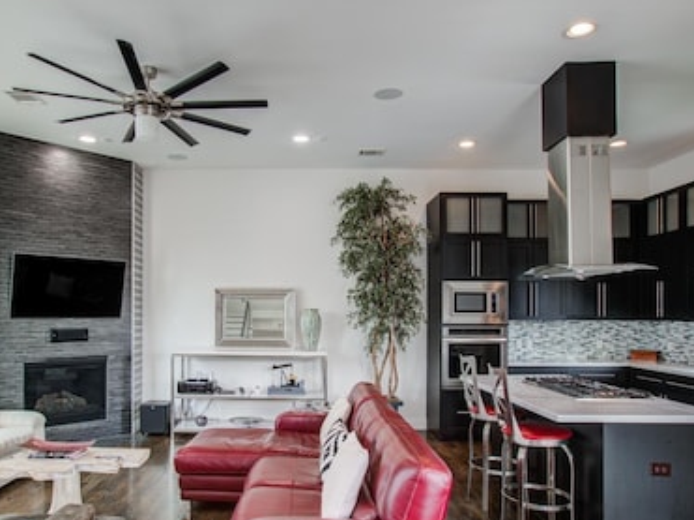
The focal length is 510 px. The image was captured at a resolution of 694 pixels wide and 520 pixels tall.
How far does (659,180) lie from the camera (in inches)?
260

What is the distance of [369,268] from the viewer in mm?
5788

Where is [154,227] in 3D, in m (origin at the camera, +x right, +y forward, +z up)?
(-2.42, 6.20, 0.39)

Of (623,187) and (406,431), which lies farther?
(623,187)

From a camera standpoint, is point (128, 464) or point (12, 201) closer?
point (128, 464)

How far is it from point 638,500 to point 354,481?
181cm

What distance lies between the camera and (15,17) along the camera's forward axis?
302 cm

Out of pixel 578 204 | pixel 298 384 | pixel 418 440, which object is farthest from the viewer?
pixel 298 384

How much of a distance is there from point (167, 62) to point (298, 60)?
0.91 m

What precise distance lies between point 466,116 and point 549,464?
2968 millimetres

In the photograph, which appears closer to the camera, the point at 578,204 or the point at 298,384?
the point at 578,204

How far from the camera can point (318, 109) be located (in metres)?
4.51

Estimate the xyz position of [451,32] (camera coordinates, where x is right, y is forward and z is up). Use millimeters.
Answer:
(621, 3368, 1379)

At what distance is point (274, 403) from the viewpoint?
6019 millimetres

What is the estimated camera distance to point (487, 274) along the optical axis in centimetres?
593

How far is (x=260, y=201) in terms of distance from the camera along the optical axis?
6315 millimetres

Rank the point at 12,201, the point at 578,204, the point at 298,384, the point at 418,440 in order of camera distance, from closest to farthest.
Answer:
the point at 418,440, the point at 578,204, the point at 12,201, the point at 298,384

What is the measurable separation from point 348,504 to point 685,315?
4.76 meters

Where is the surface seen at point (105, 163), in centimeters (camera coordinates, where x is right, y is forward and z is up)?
(-274, 562, 107)

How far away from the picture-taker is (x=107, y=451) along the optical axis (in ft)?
9.38

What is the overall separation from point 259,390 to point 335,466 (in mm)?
3855

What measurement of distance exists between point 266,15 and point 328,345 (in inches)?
155

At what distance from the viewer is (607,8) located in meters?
3.19
